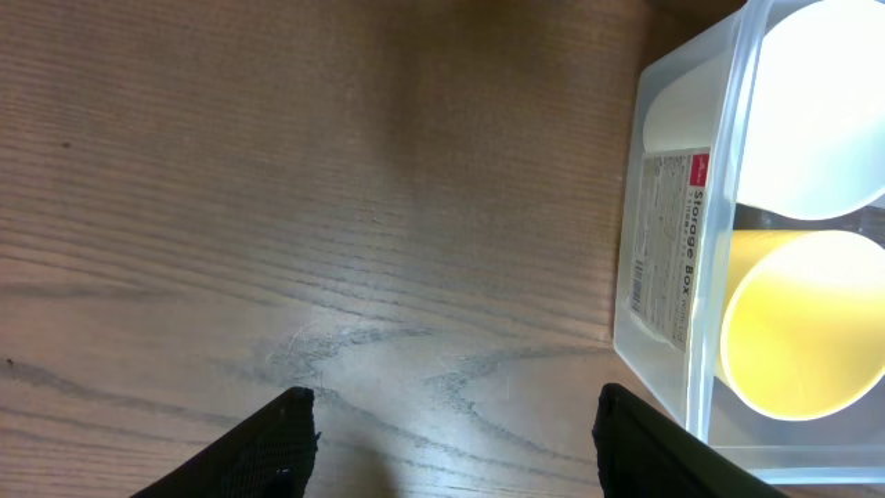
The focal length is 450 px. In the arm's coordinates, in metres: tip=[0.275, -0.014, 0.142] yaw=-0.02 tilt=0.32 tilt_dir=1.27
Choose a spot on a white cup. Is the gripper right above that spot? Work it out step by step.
White cup: at (812, 168)
Going straight down, the gripper lands at: (418, 268)
Offset right in the image: about 0.151 m
Offset up in the image: about 0.055 m
Image right, in the arm's axes = (cos(yaw), sin(yaw)) = (cos(-0.02), sin(-0.02)) = (1.000, -0.020)
Image up, in the arm's axes = (-sin(yaw), cos(yaw)) = (0.020, 1.000)
Move = offset right * image right + offset up * image up = 0.151 * (1.000, -0.020) + 0.055 * (0.020, 1.000) = (0.152, 0.052) m
New position = tip + move = (0.275, -0.014) + (0.152, 0.052) = (0.427, 0.038) m
Distance to move = sqrt(0.152^2 + 0.052^2) = 0.161 m
Lined up (within 0.02 m)? 0.161 >= 0.02, so no
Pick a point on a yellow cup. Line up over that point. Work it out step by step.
Yellow cup: at (804, 320)
Going straight down, the gripper lands at: (418, 268)
Offset right in the image: about 0.172 m
Offset up in the image: about -0.012 m
Image right, in the arm's axes = (cos(yaw), sin(yaw)) = (cos(-0.02), sin(-0.02)) = (1.000, -0.020)
Image up, in the arm's axes = (-sin(yaw), cos(yaw)) = (0.020, 1.000)
Move = offset right * image right + offset up * image up = 0.172 * (1.000, -0.020) + (-0.012) * (0.020, 1.000) = (0.172, -0.015) m
New position = tip + move = (0.275, -0.014) + (0.172, -0.015) = (0.447, -0.029) m
Distance to move = sqrt(0.172^2 + (-0.015)^2) = 0.173 m
Lined up to begin with (within 0.02 m)? 0.173 >= 0.02, so no
